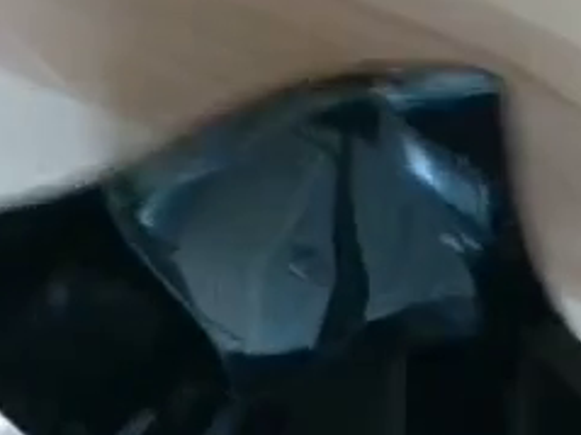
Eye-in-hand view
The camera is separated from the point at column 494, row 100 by 12.0 cm.
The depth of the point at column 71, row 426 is 12.4 cm.
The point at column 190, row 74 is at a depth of 13.0 cm.
